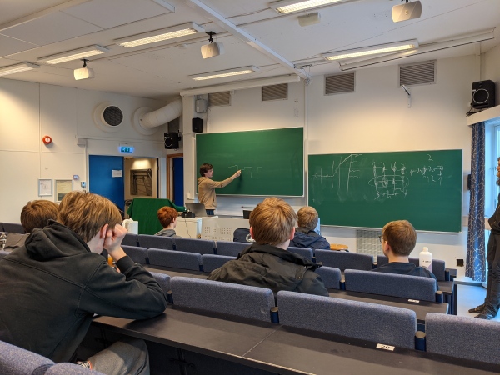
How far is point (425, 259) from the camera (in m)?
2.85
